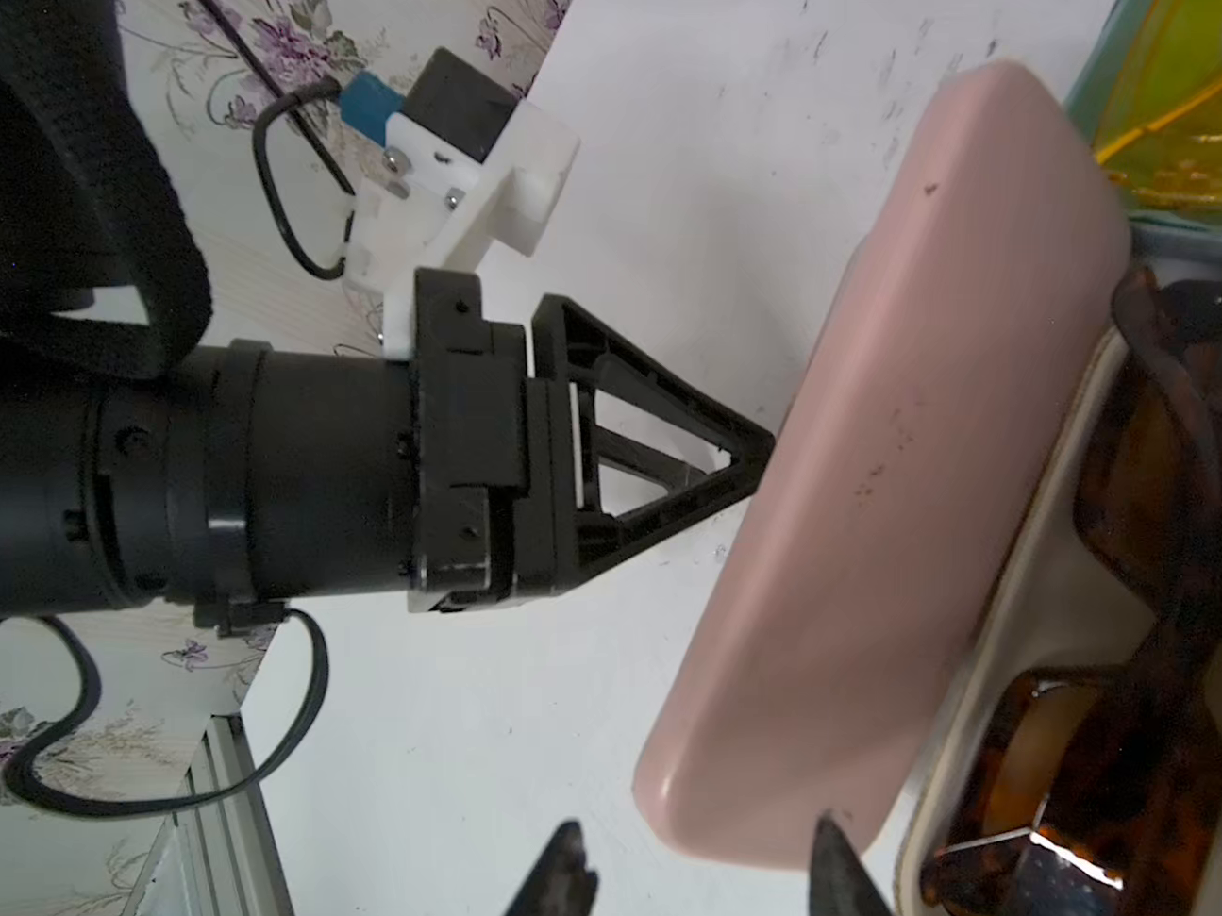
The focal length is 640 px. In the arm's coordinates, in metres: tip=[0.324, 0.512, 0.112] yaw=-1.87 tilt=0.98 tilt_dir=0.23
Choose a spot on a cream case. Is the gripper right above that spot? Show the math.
Cream case: at (979, 676)
Going straight down, the gripper lands at: (875, 810)
Offset right in the image ≈ 0.026 m
Offset up in the image ≈ 0.029 m
Image right, in the arm's axes = (cos(yaw), sin(yaw)) = (cos(-1.87), sin(-1.87)) = (-0.295, -0.956)
Image up, in the arm's axes = (-sin(yaw), cos(yaw)) = (0.956, -0.295)
Move = offset right × image right + offset up × image up = 0.026 × (-0.295, -0.956) + 0.029 × (0.956, -0.295) = (0.020, -0.033) m
Target = tip + move = (0.324, 0.512) + (0.020, -0.033) = (0.344, 0.479) m
Length of the move = √(0.020² + (-0.033)²) = 0.039 m
Lined up (within 0.02 m)? 0.039 ≥ 0.02, so no
